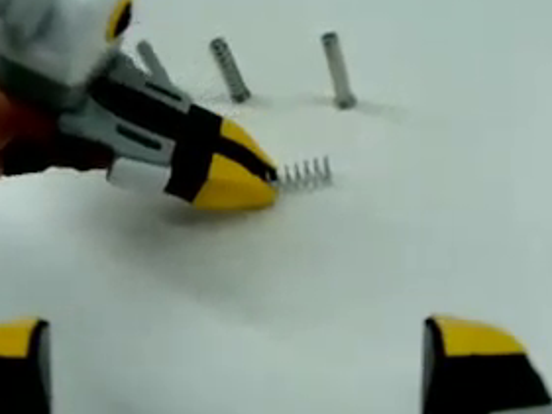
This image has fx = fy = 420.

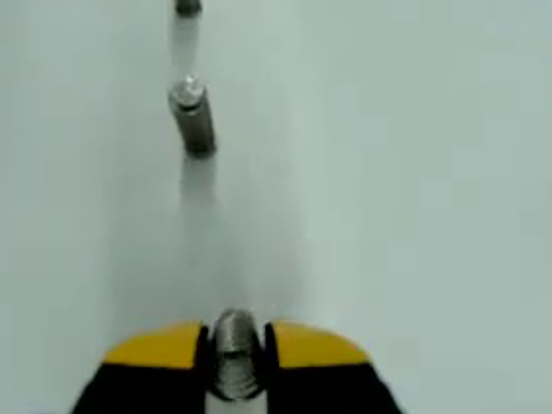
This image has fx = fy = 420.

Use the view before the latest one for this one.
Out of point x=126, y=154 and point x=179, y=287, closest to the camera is point x=126, y=154.
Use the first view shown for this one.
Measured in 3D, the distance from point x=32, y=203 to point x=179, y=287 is 19.6 centimeters.
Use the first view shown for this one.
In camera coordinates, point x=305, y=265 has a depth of 22.5 centimeters.
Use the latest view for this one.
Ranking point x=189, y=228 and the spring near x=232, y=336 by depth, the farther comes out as point x=189, y=228.
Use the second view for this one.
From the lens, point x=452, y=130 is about 21.7 centimeters away.
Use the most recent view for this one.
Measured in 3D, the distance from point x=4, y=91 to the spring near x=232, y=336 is 20.0 centimeters.
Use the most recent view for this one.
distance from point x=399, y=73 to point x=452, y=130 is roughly 4.5 centimeters
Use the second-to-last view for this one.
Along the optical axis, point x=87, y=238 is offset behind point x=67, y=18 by 13.1 centimeters.
